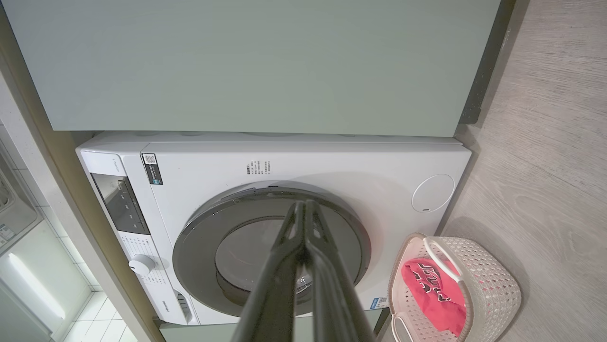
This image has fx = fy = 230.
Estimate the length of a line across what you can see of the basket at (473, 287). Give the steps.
Physical span ~ 31.0 cm
Opposite edges: (389, 287), (519, 287)
Span in the image = 519 - 389 = 130 px
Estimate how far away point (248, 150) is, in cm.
46.2
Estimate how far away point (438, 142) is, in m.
0.540
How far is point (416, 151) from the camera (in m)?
0.513
